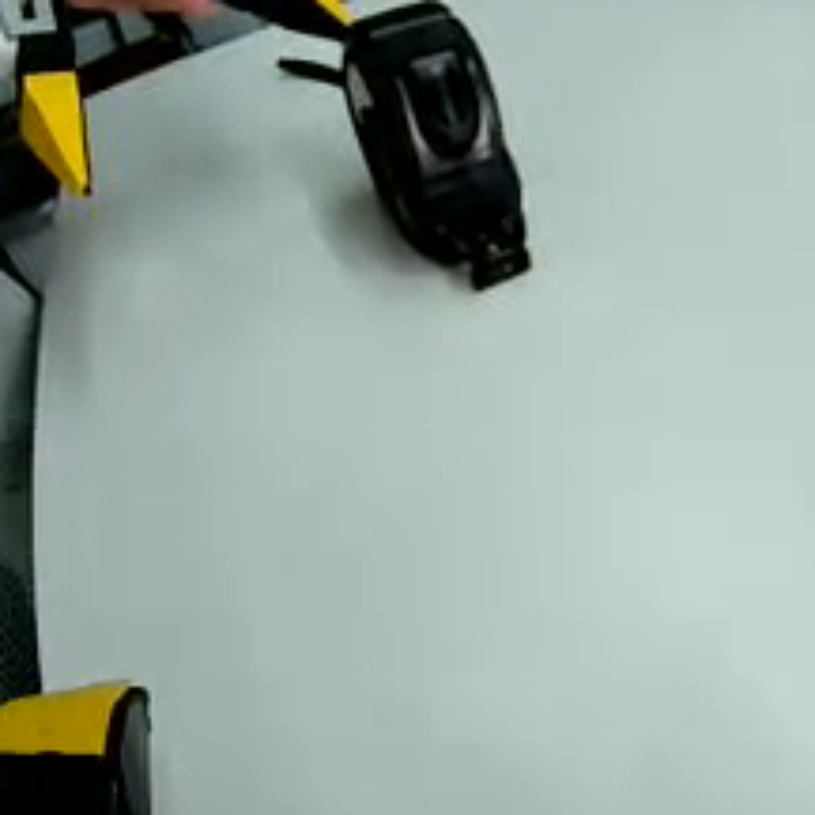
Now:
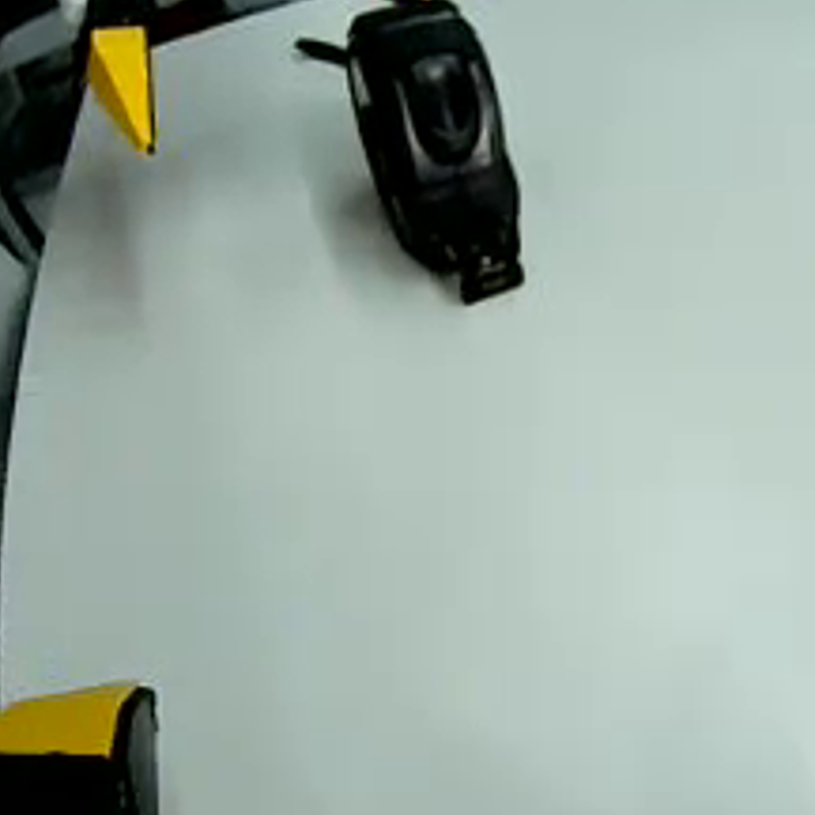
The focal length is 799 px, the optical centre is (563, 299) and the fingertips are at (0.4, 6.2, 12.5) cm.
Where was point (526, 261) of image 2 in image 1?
[532, 249]
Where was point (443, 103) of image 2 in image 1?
[444, 98]
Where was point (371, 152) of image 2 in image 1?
[370, 154]
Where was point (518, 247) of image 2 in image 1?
[524, 235]
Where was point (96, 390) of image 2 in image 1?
[111, 406]
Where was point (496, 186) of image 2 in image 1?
[498, 178]
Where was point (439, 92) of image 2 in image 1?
[440, 87]
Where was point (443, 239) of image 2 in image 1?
[450, 231]
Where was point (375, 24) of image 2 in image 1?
[363, 32]
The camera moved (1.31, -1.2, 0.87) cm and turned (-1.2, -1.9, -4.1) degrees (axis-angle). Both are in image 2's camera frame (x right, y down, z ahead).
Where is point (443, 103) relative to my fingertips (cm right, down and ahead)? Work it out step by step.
Match in image 1: (444, 98)
Lens distortion: small
Without the rotation = (444, 98) rotated by (1.2, 1.9, 4.1) degrees = (486, 74)
Disparity in x = 486 − 443 = 43 px
Pixels from centre = 486 − 563 = -77 px
Depth = (focal length × move right − pixels from centre × move ahead) / disparity = (799 × 1.31 − (-77) × 0.87) / 43 = (1046.69 − (-66.99)) / 43 = 1113.68 / 43 = 25.9 cm
Right of the camera ≈ -4.0 cm
Down from the camera ≈ -6.6 cm
Offset = (right, down, depth) − fingertips = (-4.0, -6.6, 25.9) − (0.4, 6.2, 12.5) = (-4.4, -12.8, 13.4) cm
Between the fingers? no
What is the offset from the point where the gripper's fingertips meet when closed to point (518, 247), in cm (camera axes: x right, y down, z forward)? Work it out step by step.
Match in image 1: (524, 235)
Lens distortion: small
Without the rotation = (524, 235) rotated by (1.2, 1.9, 4.1) degrees = (556, 217)
Disparity in x = 556 − 518 = 38 px
Pixels from centre = 556 − 563 = -7 px
Depth = (focal length × move right − pixels from centre × move ahead) / disparity = (799 × 1.31 − (-7) × 0.87) / 38 = (1046.69 − (-6.09)) / 38 = 1052.78 / 38 = 27.7 cm
Right of the camera = (x − centre x) × depth / focal length = (518 − 563) × 27.7 / 799 = -1.6 cm
Down from the camera = (y − centre y) × depth / focal length = (247 − 299) × 27.7 / 799 = -1.8 cm
Offset = (right, down, depth) − fingertips = (-1.6, -1.8, 27.7) − (0.4, 6.2, 12.5) = (-2.0, -8.0, 15.2) cm
Between the fingers? no
